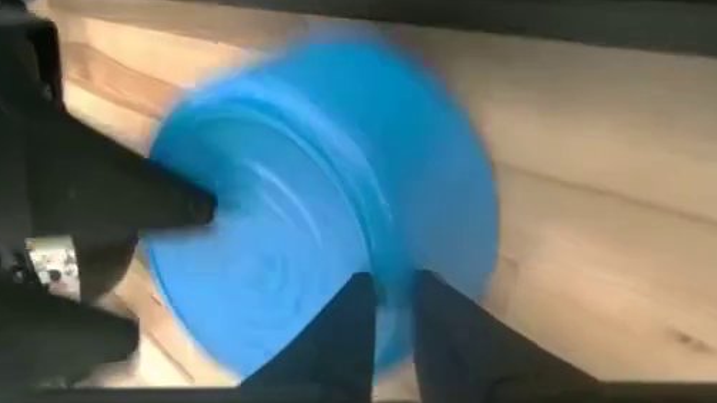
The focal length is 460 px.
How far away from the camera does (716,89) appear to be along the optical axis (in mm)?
97

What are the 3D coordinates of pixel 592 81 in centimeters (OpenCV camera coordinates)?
(5.6, -2.9, 11.2)

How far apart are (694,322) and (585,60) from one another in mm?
67

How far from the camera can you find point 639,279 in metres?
0.114

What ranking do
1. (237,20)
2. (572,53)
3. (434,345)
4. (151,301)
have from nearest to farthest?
(434,345) → (572,53) → (237,20) → (151,301)

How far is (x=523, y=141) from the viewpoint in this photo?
12.6cm

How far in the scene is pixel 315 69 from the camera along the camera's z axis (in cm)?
11.9

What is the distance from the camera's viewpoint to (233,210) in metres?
0.127

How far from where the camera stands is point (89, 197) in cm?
12.5

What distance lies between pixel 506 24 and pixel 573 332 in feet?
0.275

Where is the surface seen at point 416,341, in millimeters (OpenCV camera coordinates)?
(12, 29, 95)

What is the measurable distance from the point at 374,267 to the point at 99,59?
0.276 metres

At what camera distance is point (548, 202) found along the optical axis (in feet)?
0.411

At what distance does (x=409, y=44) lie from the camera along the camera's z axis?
14.2cm

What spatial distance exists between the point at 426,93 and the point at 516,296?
0.065 meters

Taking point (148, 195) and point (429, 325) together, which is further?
point (148, 195)

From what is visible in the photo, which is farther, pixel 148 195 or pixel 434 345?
pixel 148 195

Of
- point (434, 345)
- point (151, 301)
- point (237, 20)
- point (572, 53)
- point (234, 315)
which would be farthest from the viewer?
point (151, 301)

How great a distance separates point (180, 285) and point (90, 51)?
0.228 metres

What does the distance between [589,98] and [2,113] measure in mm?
148

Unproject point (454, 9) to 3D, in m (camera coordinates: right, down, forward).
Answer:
(0.023, -0.047, 0.113)

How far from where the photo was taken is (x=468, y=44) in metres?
0.130
